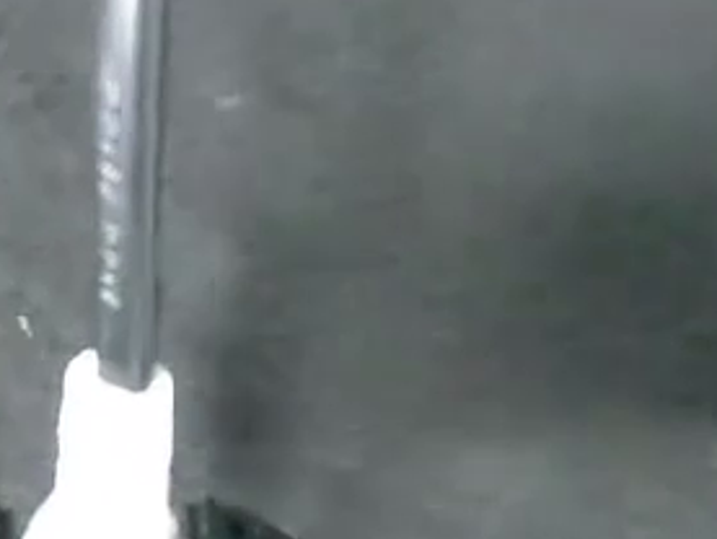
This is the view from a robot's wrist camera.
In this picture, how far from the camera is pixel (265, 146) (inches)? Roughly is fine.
5 inches
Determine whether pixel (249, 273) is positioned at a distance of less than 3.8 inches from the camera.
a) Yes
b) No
b
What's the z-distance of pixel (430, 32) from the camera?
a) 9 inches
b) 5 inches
b
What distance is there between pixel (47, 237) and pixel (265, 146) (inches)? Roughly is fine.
1 inch
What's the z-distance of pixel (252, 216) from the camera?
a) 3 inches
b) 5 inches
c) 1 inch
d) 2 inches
b
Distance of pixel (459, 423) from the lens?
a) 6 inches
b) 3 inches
a
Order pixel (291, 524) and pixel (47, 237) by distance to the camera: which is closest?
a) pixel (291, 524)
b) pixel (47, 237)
b
